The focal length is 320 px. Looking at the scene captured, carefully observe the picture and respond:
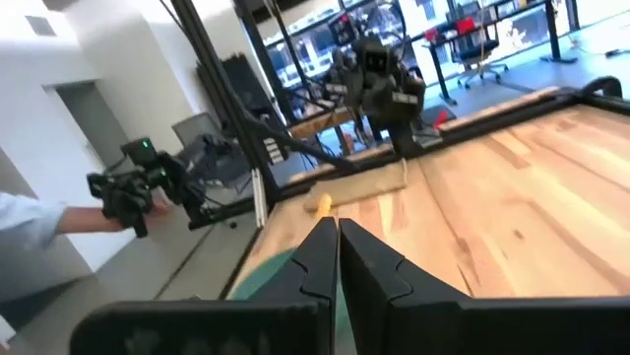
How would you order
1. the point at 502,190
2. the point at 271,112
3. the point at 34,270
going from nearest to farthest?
the point at 502,190
the point at 271,112
the point at 34,270

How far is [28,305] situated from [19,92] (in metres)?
2.503

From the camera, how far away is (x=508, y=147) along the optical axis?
2.041ft

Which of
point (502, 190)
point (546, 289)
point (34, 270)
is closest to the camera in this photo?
point (546, 289)

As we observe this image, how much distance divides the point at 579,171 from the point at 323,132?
165.1 centimetres

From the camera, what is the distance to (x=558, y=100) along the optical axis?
27.55 inches

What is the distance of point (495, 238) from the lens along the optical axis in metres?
0.409

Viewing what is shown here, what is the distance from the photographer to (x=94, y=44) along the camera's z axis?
14.019ft

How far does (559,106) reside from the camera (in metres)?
0.693

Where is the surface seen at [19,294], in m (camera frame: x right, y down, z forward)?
(-3.671, 1.455, 3.969)

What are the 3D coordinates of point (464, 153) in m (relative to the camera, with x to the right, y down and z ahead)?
(0.323, -0.052, 0.680)

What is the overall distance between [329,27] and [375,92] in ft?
13.523

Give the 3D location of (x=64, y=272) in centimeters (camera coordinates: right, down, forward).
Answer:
(-301.3, 114.9, 384.3)

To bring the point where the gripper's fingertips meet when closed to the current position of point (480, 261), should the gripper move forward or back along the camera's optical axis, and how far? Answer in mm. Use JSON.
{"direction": "forward", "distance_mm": 273}

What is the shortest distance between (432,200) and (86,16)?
5.284 metres

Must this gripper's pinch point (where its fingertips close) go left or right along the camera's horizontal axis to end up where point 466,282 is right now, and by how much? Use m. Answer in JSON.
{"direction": "right", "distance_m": 0.165}

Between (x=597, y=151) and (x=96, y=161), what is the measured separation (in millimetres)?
4988

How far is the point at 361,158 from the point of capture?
2.880 ft

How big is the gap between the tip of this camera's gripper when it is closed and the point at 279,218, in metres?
0.663

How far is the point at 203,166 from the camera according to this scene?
0.946m

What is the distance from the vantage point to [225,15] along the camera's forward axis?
4257mm

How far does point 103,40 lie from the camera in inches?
167.02

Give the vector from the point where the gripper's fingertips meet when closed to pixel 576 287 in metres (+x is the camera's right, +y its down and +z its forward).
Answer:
(0.244, 0.087, 0.196)

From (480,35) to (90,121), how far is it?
17.738ft

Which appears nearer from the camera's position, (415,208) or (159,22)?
(415,208)

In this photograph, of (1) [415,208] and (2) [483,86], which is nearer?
(1) [415,208]

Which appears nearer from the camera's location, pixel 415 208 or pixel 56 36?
pixel 415 208
